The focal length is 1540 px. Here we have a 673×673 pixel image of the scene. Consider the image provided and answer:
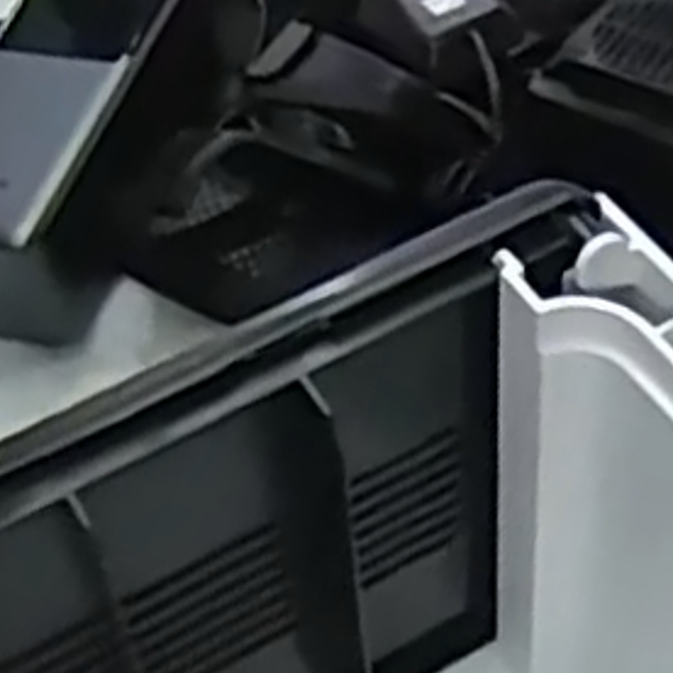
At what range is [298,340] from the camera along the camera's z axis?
25.9 cm

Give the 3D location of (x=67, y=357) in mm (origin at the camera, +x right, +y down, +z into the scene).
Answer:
(-81, 6, 466)

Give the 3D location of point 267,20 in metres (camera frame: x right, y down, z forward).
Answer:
(-0.025, -0.113, 0.544)

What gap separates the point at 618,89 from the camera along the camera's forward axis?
0.443 m

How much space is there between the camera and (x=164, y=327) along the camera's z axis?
1.526 feet

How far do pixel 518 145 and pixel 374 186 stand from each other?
0.074 metres

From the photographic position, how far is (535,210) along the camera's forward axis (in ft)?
0.905

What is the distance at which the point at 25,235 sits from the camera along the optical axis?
432mm

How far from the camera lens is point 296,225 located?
0.454 m

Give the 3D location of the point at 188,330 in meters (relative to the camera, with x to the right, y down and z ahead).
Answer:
(-0.044, -0.002, 0.464)

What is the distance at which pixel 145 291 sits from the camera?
47.2cm

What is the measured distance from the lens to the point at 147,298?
1.543ft

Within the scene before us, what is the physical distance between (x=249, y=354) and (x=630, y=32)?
0.238m

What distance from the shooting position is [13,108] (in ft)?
1.508
